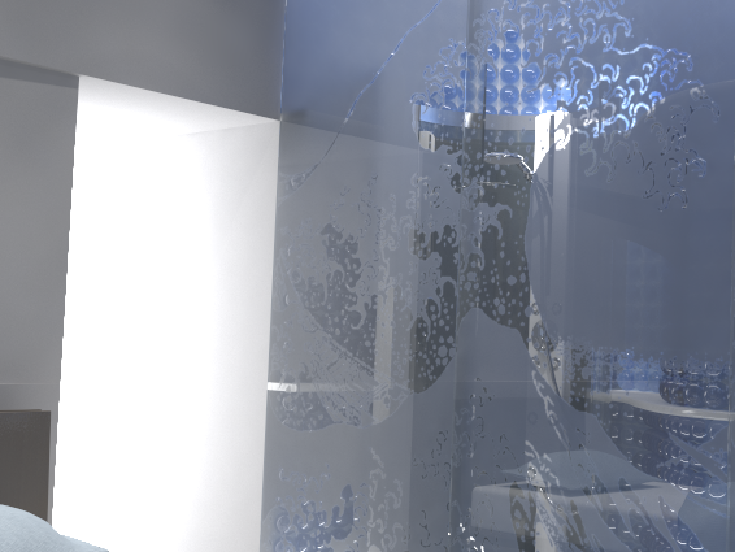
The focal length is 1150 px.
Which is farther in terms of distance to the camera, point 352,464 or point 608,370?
point 352,464

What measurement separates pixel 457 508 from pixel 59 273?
163cm

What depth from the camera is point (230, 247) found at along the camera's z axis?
507cm

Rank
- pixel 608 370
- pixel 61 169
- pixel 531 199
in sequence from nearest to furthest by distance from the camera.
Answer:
1. pixel 608 370
2. pixel 531 199
3. pixel 61 169

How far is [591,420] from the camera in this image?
3.67 meters

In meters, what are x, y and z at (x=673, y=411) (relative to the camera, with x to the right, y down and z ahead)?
(0.93, 0.41, 3.47)

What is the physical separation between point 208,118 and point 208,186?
1.26 ft

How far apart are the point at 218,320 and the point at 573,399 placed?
6.26 feet

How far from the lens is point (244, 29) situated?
4.75m

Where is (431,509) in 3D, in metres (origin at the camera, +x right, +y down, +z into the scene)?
(0.23, 0.84, 4.14)

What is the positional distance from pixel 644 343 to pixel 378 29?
171cm

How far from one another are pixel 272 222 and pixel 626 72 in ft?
5.88

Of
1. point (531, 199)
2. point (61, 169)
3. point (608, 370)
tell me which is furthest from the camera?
point (61, 169)

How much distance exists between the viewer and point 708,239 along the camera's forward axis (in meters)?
3.42

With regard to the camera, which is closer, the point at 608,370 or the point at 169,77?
the point at 608,370

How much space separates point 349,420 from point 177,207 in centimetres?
148

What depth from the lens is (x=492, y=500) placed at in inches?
155

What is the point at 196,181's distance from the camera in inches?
207

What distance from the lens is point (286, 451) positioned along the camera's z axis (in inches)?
185

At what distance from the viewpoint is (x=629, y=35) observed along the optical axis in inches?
144

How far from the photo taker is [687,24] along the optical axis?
352 centimetres

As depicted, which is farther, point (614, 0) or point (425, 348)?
point (425, 348)

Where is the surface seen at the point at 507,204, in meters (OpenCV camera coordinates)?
(0.48, -0.25, 3.96)
